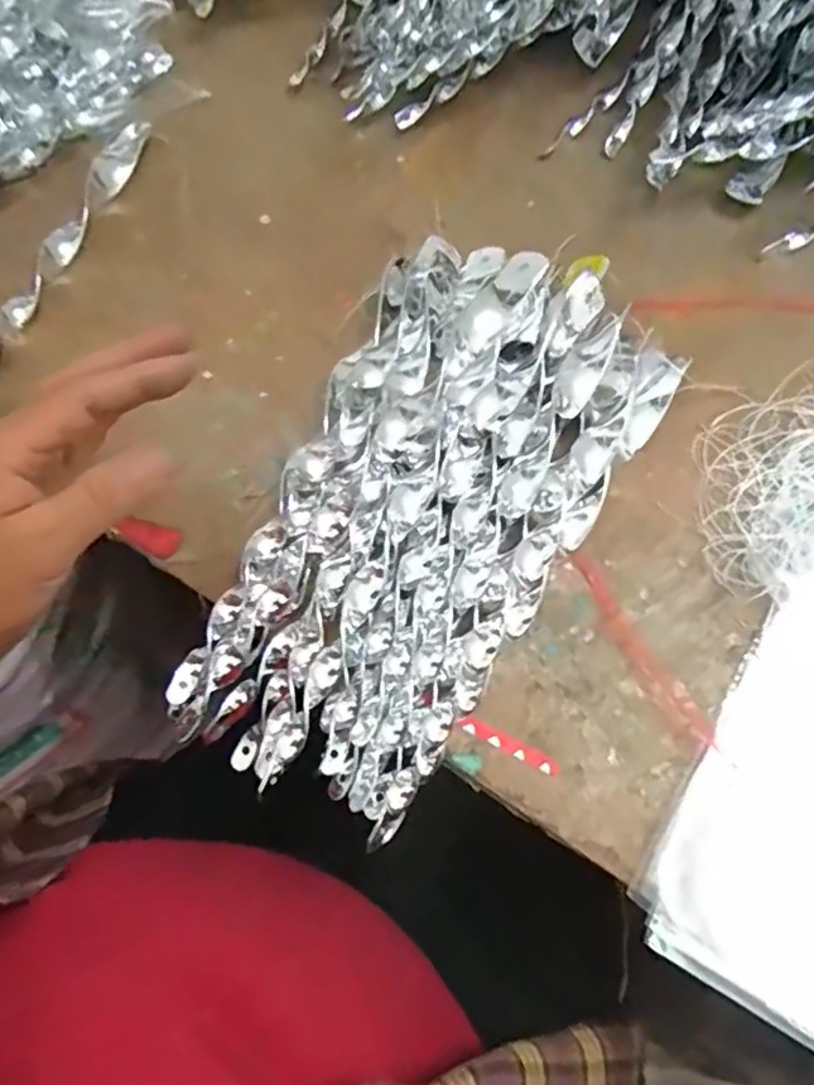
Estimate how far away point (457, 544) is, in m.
0.325
